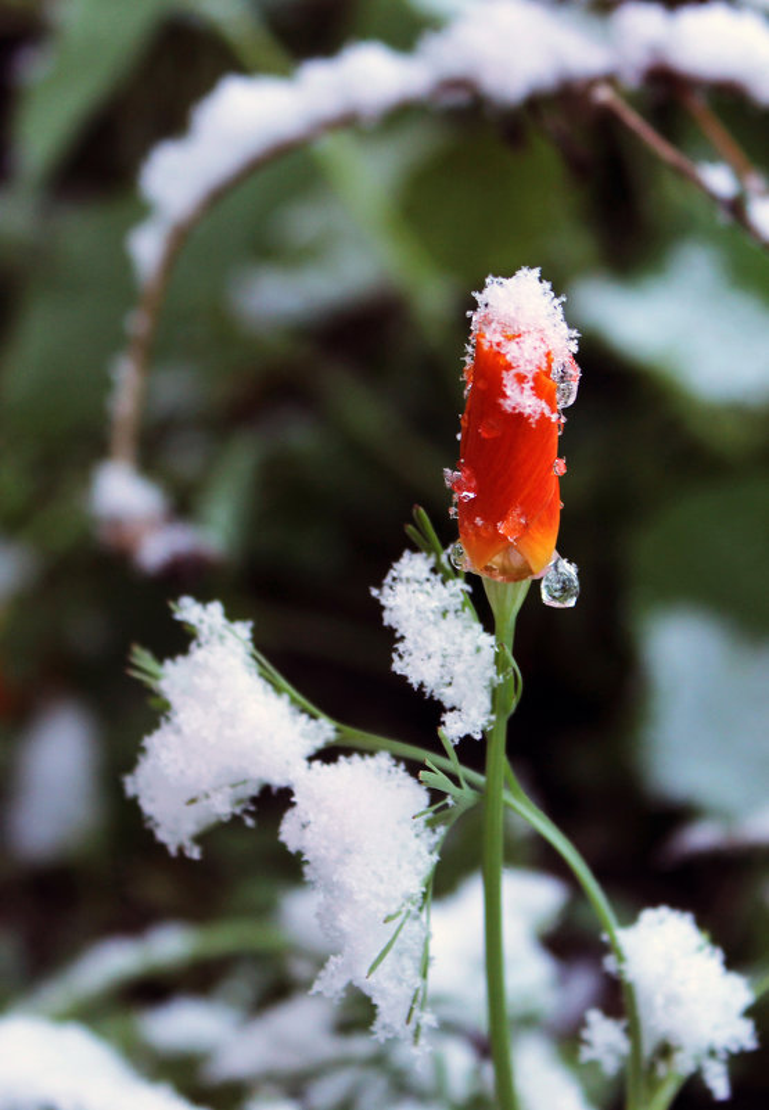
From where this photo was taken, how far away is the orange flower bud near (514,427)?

16.8 centimetres

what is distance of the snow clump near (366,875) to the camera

18.8 centimetres

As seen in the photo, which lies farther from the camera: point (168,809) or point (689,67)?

point (689,67)

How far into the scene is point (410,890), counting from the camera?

18.9 centimetres

